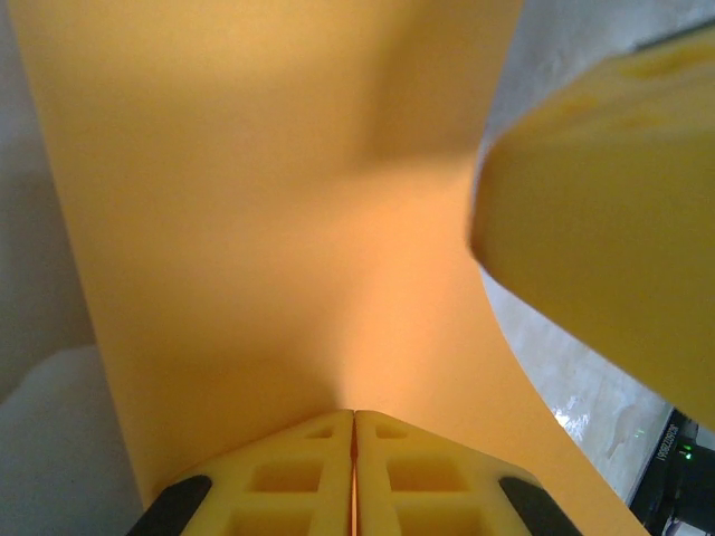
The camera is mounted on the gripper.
If you measured from the camera, would the surface at (659, 456) or the surface at (75, 513) be closer?
the surface at (75, 513)
What is the distance between the camera and the surface at (117, 501)?
6.5 cm
The surface at (278, 305) — depth?
8.0 cm
What's the camera depth reading for the surface at (475, 80)?
11.2 cm
